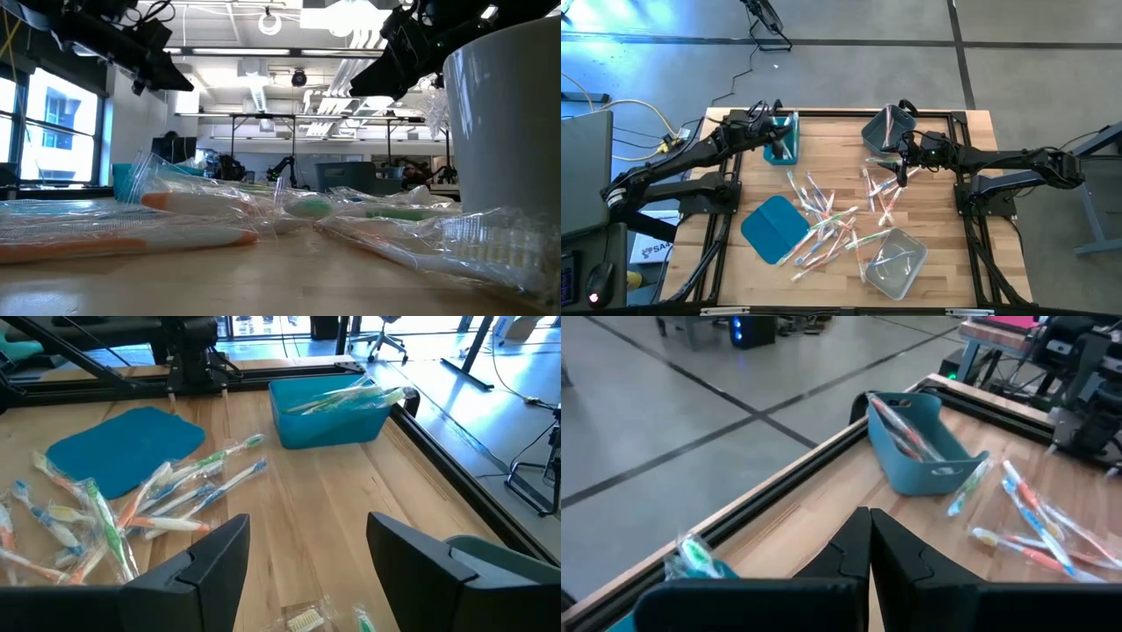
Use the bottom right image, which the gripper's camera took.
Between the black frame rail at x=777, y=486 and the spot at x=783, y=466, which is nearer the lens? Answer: the black frame rail at x=777, y=486
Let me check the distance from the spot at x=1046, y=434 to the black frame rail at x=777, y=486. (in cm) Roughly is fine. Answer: about 58 cm
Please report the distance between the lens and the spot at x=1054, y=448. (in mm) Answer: about 580 mm
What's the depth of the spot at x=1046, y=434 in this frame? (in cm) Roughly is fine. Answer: about 61 cm
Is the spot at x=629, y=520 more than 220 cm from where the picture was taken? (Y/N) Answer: N
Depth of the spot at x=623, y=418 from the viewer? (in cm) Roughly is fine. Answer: about 194 cm
